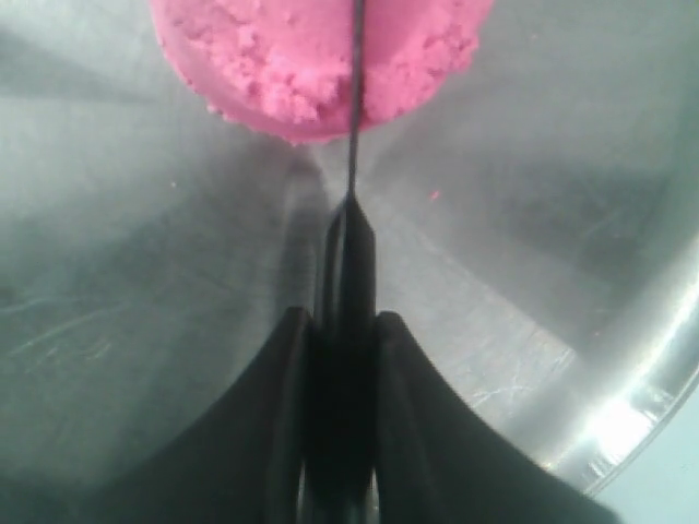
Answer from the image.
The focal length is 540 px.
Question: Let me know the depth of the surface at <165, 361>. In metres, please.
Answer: 0.125 m

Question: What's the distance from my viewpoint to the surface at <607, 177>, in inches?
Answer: 5.7 in

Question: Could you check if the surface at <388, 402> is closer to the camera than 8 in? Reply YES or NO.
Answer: YES

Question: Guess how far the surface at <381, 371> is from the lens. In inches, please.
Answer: 3.9 in

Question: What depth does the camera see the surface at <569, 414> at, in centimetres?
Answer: 15.4 cm

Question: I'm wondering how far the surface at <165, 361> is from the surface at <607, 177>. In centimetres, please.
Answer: 12.2 cm

